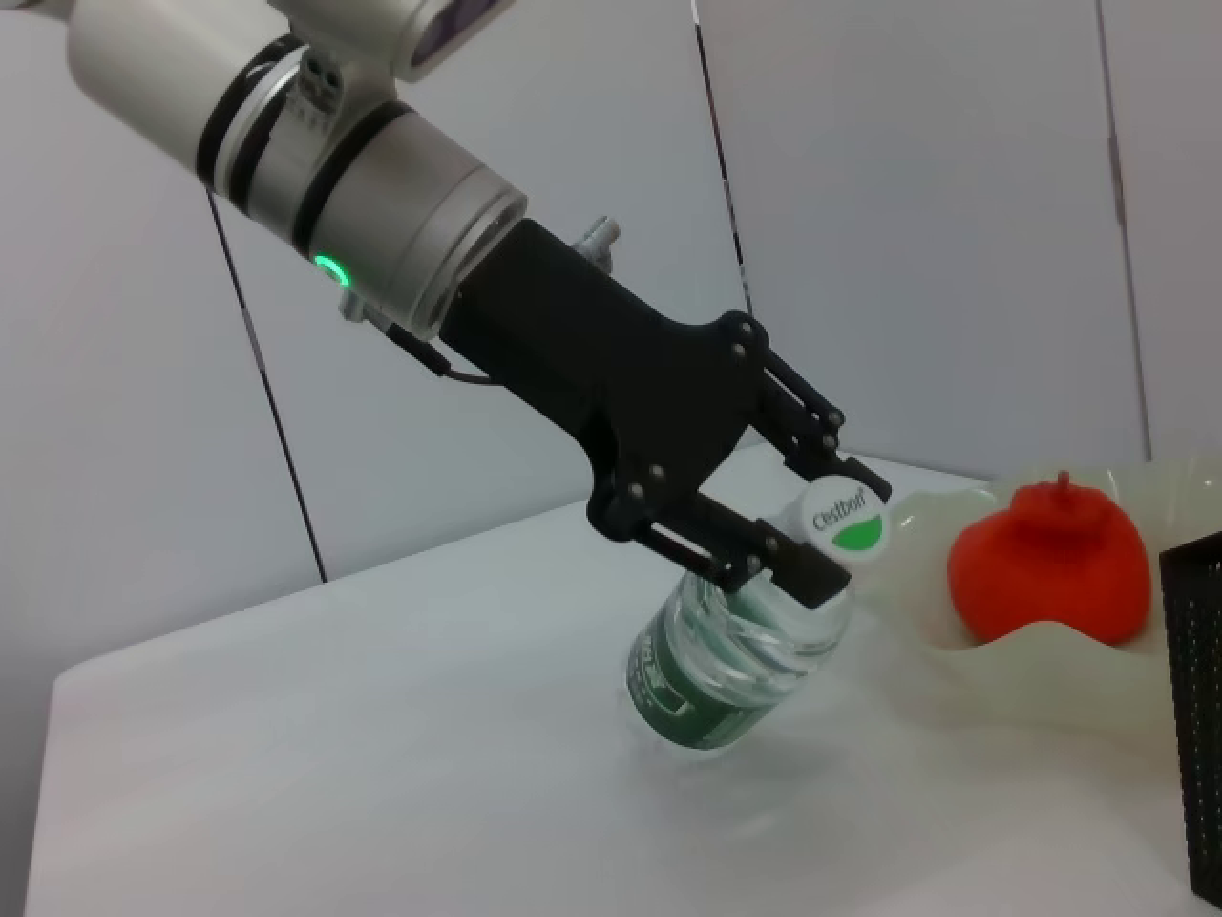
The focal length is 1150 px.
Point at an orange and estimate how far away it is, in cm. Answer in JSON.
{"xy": [1049, 562], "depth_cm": 51.0}
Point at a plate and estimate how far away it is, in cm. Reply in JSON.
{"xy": [1070, 660], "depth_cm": 47.4}
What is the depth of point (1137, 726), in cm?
45.5
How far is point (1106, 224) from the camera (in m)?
0.64
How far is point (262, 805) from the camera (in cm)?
55.3
